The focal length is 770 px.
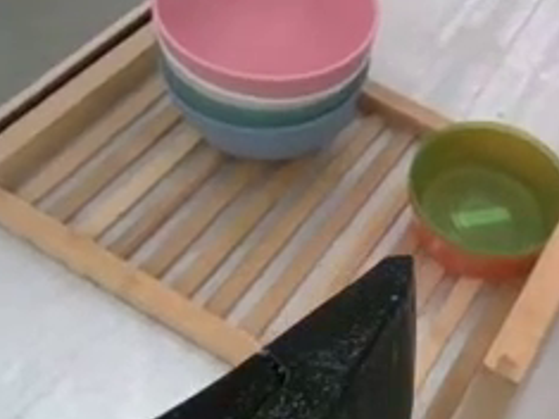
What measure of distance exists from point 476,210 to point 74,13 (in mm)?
1671

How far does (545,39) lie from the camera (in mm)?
708

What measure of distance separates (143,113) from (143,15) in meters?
0.100

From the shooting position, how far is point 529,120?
25.46 inches

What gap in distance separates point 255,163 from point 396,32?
20.3 centimetres

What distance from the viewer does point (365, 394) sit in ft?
0.249

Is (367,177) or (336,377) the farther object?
(367,177)

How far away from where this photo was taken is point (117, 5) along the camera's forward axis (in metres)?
2.051

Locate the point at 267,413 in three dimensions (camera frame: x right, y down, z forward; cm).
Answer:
(-0.1, 1.7, 6.6)

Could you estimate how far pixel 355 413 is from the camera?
2.89 inches

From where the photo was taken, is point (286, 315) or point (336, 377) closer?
point (336, 377)

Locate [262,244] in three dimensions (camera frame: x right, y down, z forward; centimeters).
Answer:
(-0.9, 2.4, 57.2)

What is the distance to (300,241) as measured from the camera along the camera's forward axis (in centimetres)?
57.6

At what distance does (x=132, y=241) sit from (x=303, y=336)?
1.640ft

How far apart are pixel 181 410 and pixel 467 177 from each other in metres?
0.533

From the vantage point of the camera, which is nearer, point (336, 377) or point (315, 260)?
point (336, 377)

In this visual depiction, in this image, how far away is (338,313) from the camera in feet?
0.286

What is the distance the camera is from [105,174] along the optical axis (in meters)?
0.602

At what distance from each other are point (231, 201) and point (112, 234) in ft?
0.273

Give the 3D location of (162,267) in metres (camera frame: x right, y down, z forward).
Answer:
(-0.075, 0.039, 0.561)

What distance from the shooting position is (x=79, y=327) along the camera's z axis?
0.546 metres
